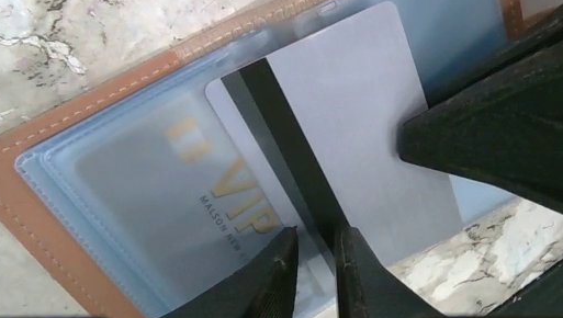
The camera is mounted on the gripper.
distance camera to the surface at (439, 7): 5.8in
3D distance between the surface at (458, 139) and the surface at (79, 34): 3.9in
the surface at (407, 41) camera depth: 5.8in
